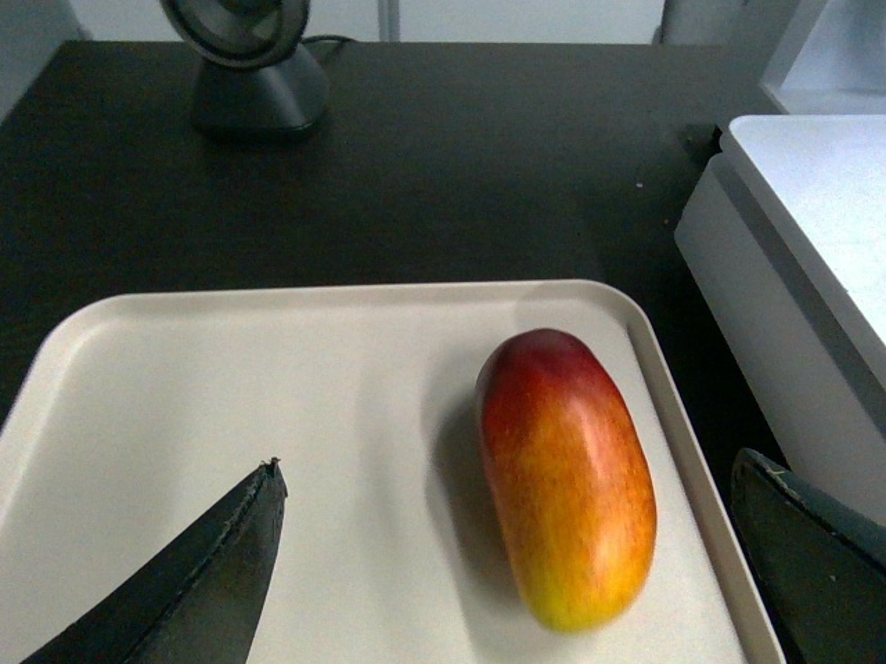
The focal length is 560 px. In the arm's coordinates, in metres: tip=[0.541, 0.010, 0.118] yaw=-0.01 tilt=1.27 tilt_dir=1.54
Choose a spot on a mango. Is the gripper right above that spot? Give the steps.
Mango: at (561, 453)
Where the gripper would land: (465, 655)
Offset right in the picture ~ 0.031 m
Offset up in the picture ~ 0.049 m
Picture right, in the arm's axes = (cos(yaw), sin(yaw)) = (cos(-0.01), sin(-0.01)) = (1.000, -0.010)
Picture up, in the arm's axes = (-sin(yaw), cos(yaw)) = (0.010, 1.000)
Move = offset right * picture right + offset up * picture up = 0.031 * (1.000, -0.010) + 0.049 * (0.010, 1.000) = (0.031, 0.049) m
Target = tip + move = (0.541, 0.010) + (0.031, 0.049) = (0.572, 0.059) m
Distance to move = sqrt(0.031**2 + 0.049**2) = 0.058 m
Lined up (within 0.02 m)? 0.058 >= 0.02, so no
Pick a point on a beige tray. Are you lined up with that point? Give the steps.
Beige tray: at (155, 397)
Where the gripper would land: (465, 655)
Offset right in the picture ~ -0.144 m
Offset up in the picture ~ 0.109 m
Picture right, in the arm's axes = (cos(yaw), sin(yaw)) = (cos(-0.01), sin(-0.01)) = (1.000, -0.010)
Picture up, in the arm's axes = (-sin(yaw), cos(yaw)) = (0.010, 1.000)
Move = offset right * picture right + offset up * picture up = -0.144 * (1.000, -0.010) + 0.109 * (0.010, 1.000) = (-0.143, 0.110) m
Target = tip + move = (0.541, 0.010) + (-0.143, 0.110) = (0.398, 0.120) m
Distance to move = sqrt((-0.143)**2 + 0.110**2) = 0.180 m
Lined up (within 0.02 m)? 0.180 >= 0.02, so no
